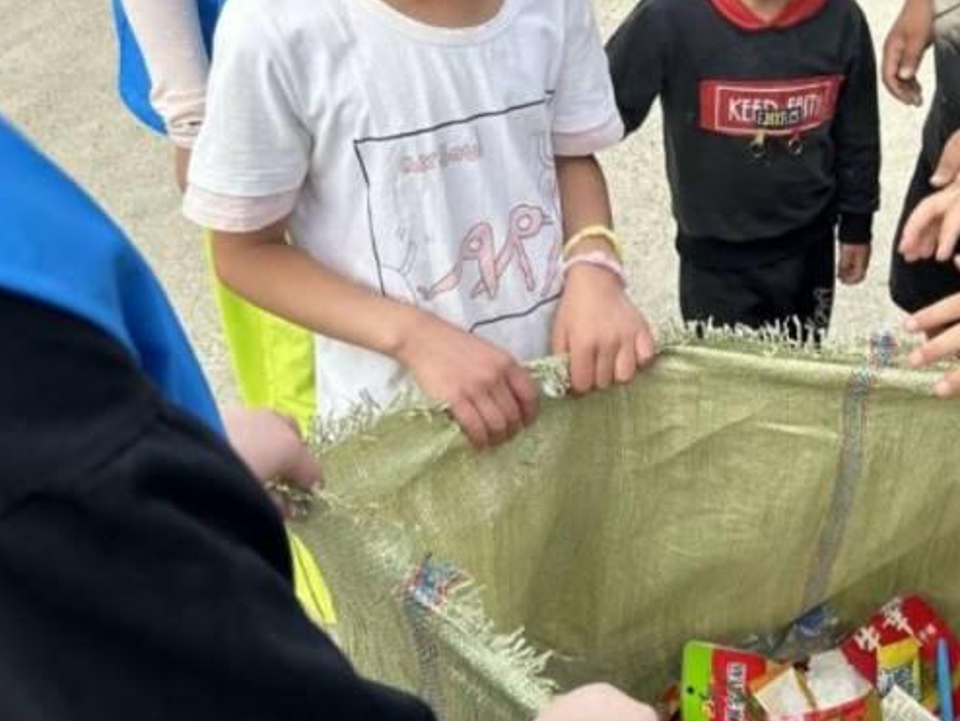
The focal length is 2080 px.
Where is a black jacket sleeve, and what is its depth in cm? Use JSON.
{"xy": [857, 137], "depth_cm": 195.7}
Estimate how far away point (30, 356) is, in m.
0.794
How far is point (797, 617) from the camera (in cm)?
173.3
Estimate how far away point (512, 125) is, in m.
1.537
